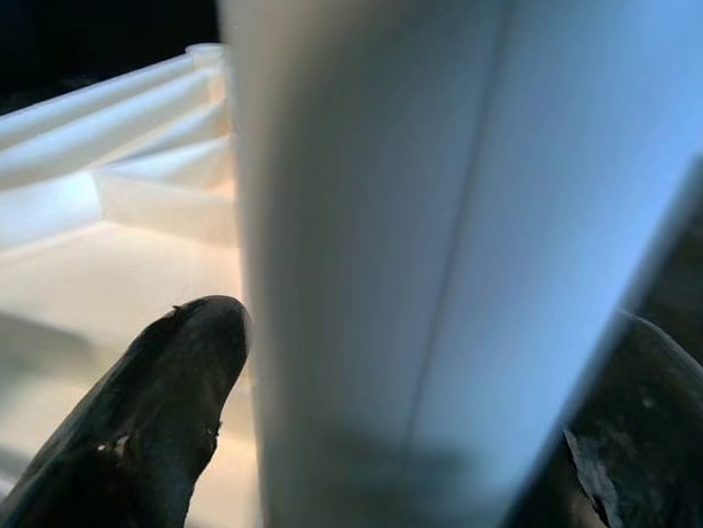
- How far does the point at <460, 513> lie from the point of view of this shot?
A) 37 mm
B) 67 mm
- B)
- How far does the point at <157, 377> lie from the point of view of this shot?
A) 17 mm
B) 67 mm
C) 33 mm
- B)
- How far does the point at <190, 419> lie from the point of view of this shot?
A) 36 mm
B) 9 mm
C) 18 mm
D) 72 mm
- D)
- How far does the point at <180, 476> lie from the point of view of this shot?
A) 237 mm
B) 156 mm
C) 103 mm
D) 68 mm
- D)
